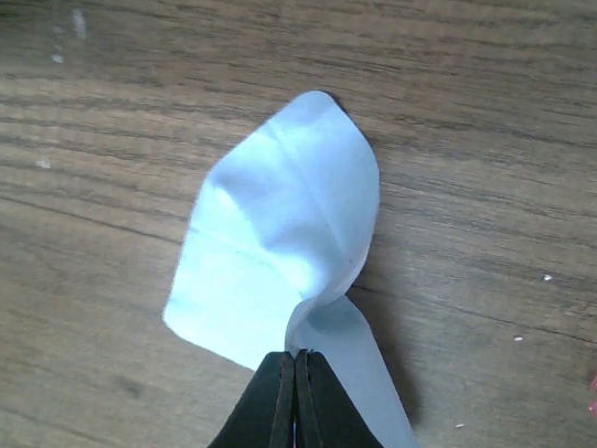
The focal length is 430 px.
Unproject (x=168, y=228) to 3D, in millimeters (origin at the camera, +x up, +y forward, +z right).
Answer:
(-2, 188, -57)

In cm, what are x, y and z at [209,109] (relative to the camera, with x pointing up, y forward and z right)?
(4.5, 16.7, -3.5)

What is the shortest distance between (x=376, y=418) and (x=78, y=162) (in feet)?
0.53

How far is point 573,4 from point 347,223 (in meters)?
0.10

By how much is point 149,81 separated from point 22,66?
0.196ft

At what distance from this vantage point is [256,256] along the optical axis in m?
0.18

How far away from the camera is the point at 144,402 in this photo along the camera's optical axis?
8.86 inches

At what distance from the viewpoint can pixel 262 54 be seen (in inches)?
6.13

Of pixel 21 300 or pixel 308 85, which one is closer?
pixel 308 85

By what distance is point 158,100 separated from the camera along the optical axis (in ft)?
0.56

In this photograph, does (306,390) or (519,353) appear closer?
(306,390)

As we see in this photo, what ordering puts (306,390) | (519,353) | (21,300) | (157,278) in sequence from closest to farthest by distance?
1. (306,390)
2. (519,353)
3. (157,278)
4. (21,300)

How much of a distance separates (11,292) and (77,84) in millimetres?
121

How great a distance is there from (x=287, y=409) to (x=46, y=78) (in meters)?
0.17

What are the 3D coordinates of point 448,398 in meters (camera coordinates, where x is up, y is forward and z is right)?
(-0.075, 0.185, 0.064)

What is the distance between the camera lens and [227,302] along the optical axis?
191 millimetres

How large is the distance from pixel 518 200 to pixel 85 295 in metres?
0.20

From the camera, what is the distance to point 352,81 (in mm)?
152

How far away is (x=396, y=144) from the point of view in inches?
6.14

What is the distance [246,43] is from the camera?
15.6 cm

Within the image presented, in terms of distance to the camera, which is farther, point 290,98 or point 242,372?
point 242,372

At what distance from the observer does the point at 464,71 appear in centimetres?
14.4

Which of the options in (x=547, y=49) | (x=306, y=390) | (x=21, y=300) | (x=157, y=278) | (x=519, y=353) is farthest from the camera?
(x=21, y=300)
